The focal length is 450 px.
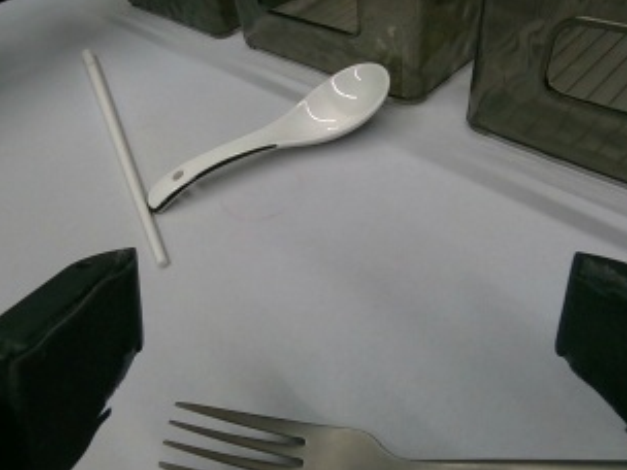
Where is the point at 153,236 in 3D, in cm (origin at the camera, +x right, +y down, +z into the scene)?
(-7.4, 0.0, 20.6)

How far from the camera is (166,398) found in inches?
6.05

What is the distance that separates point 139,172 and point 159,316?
3.89 inches

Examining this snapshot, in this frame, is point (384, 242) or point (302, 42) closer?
point (384, 242)

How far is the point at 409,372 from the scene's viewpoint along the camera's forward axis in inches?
5.85

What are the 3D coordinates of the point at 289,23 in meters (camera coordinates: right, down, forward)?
(-0.014, -0.128, 0.269)

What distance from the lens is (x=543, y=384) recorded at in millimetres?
140

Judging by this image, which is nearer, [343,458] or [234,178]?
[343,458]

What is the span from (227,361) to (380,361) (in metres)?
0.054

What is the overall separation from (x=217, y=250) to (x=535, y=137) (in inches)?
5.91

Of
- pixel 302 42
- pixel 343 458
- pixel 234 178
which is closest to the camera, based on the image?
pixel 343 458

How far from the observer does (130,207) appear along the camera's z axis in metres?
0.223

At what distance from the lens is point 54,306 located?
0.063m

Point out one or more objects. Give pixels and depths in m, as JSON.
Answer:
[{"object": "fork", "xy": [279, 442], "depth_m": 0.138}]

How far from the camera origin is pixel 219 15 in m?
0.323

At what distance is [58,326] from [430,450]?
0.112 meters

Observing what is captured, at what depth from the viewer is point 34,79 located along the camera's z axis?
13.35 inches

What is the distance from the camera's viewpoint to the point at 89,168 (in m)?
0.251
